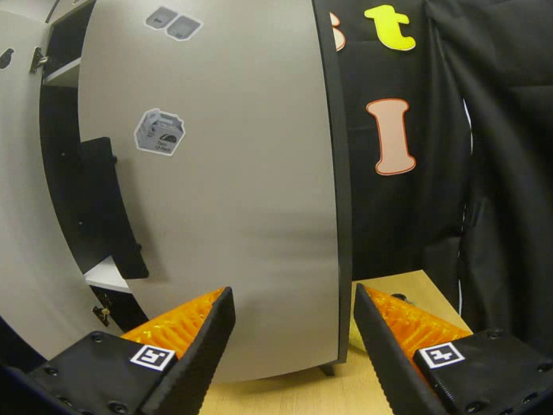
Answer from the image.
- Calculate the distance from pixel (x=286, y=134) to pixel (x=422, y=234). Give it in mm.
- 898 millimetres
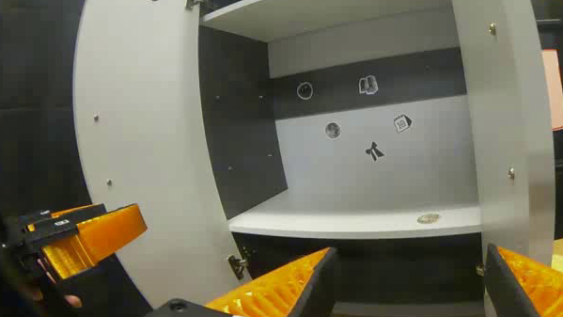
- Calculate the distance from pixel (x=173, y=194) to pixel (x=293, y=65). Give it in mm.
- 480 millimetres
